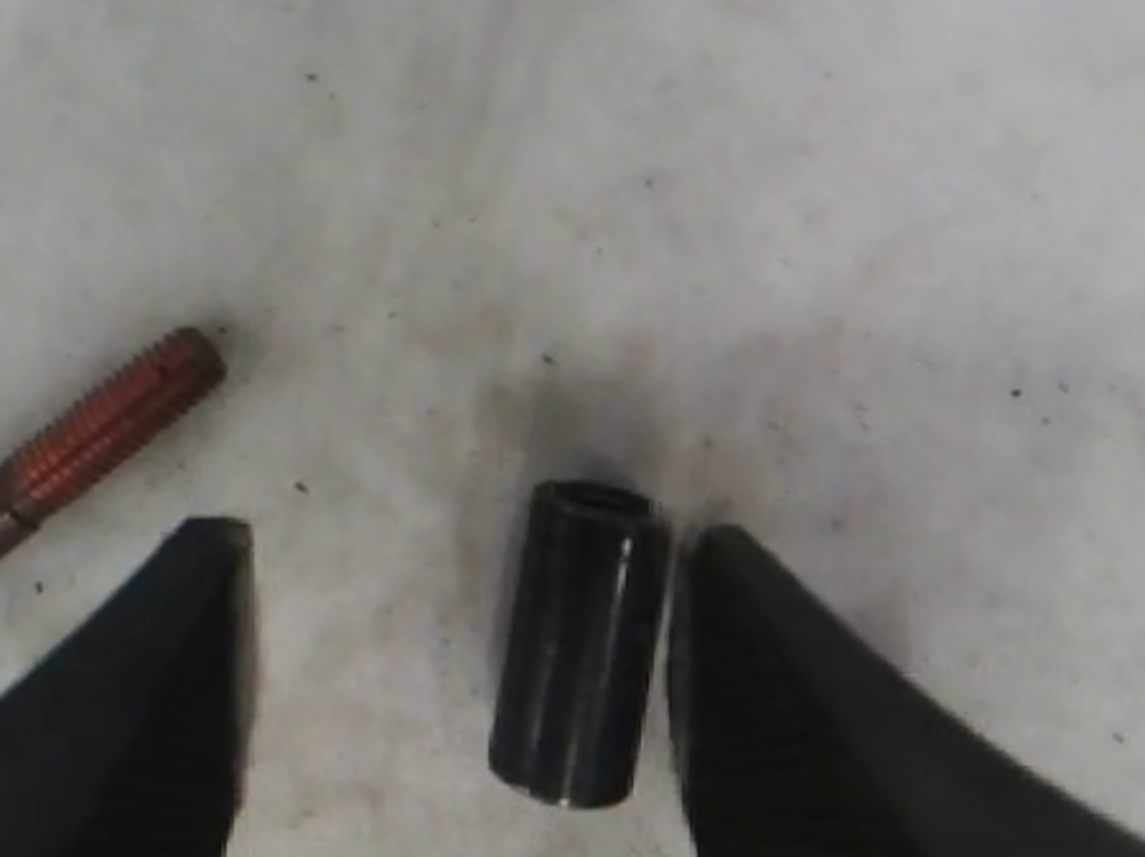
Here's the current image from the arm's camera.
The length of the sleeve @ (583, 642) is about 3.7 centimeters.
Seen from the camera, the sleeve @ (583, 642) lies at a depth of 15.0 centimeters.
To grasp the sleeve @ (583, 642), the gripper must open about 1.8 centimeters.
